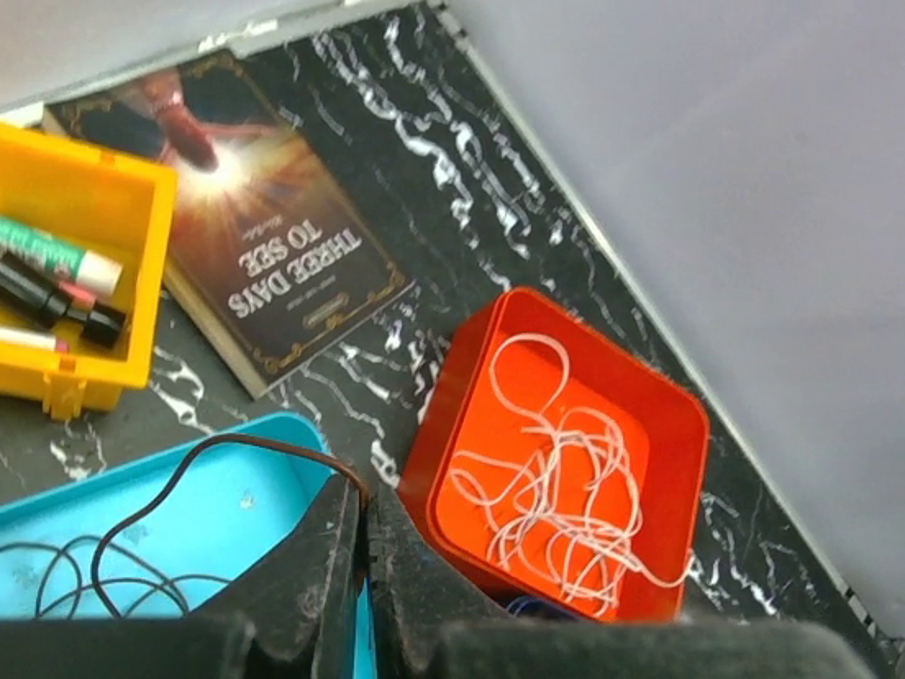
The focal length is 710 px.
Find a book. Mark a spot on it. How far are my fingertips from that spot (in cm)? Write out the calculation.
Where the fingertips would meet: pixel (359, 485), depth: about 14.9 cm
Book: pixel (284, 274), depth: about 44.9 cm
Ahead = object depth - fingertip depth = 44.9 - 14.9 = 30.0 cm
Right of the fingertips: about -5.2 cm
Down from the fingertips: about -9.7 cm
Distance = sqrt(ahead^2 + right^2 + down^2) = sqrt(30.0^2 + (-5.2)^2 + (-9.7)^2) = 32.0 cm
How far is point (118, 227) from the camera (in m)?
0.389
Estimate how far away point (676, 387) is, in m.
0.499
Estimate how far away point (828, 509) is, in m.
0.619
